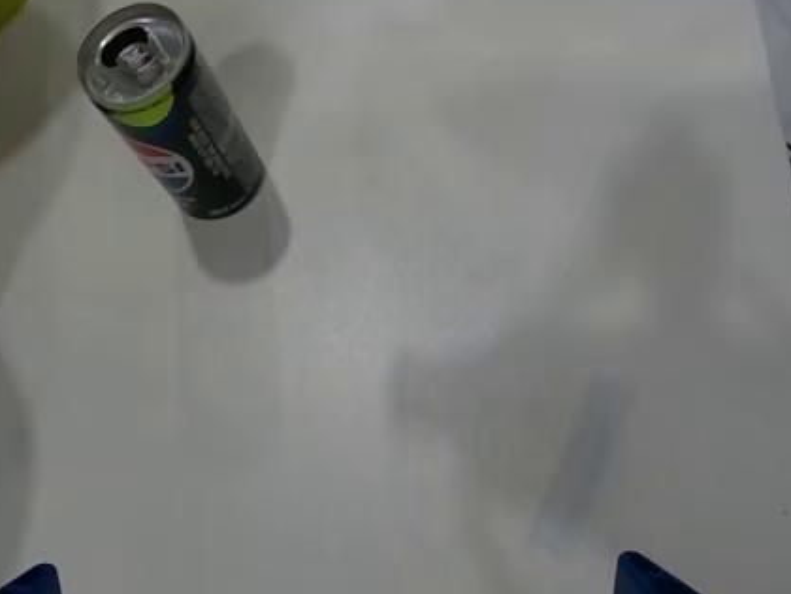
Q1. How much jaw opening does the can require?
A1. 49 mm.

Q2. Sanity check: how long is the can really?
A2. 110 mm.

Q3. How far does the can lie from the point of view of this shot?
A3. 318 mm.

